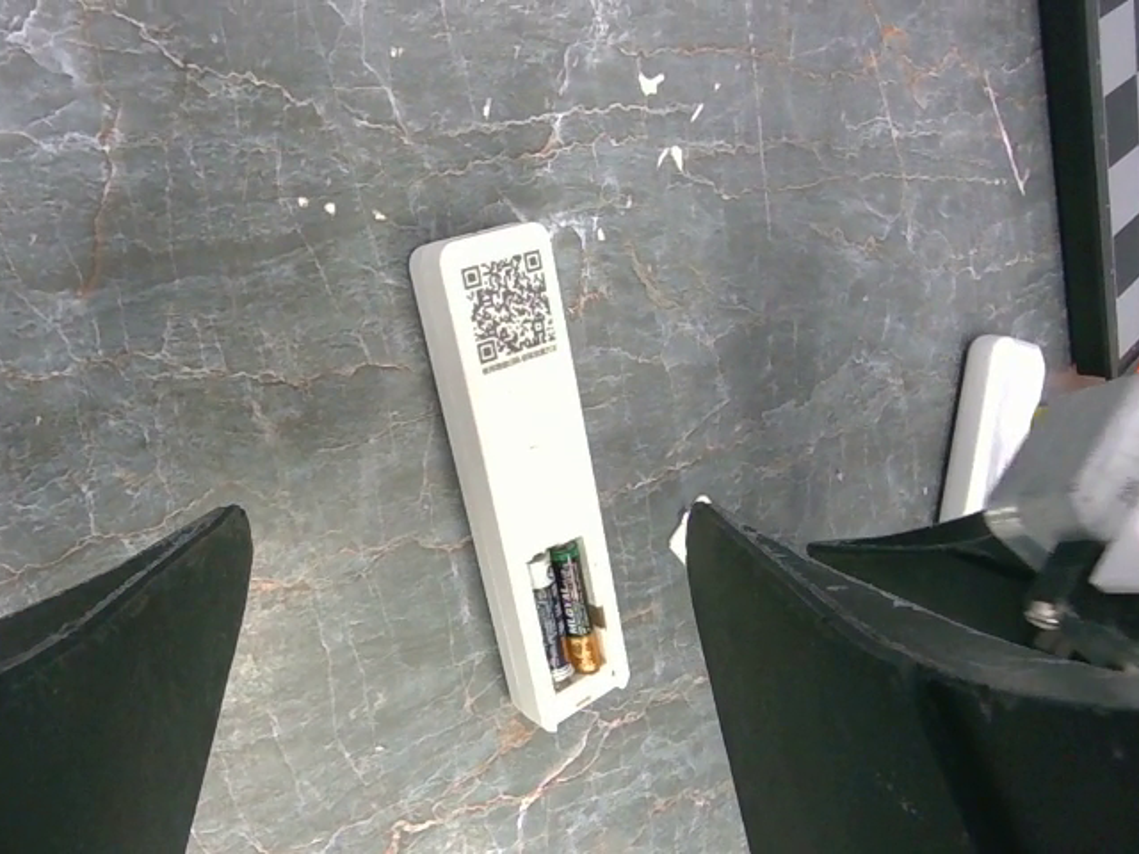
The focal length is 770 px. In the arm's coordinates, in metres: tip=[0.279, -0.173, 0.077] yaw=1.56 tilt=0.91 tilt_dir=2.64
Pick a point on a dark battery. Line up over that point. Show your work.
Dark battery: at (582, 653)
Where the gripper would land: (336, 475)
Gap right in the image ≈ 0.074 m
Gap up in the image ≈ -0.061 m
Image right, in the arm's axes = (cos(yaw), sin(yaw)) = (cos(1.56), sin(1.56)) = (0.011, 1.000)
Image up, in the arm's axes = (-sin(yaw), cos(yaw)) = (-1.000, 0.011)
Move = gap right × image right + gap up × image up = 0.074 × (0.011, 1.000) + (-0.061) × (-1.000, 0.011) = (0.062, 0.073) m
New position = tip + move = (0.279, -0.173) + (0.062, 0.073) = (0.341, -0.100) m
Distance to move = √(0.062² + 0.073²) = 0.096 m
Lined up before the move (within 0.02 m)? 0.096 ≥ 0.02, so no
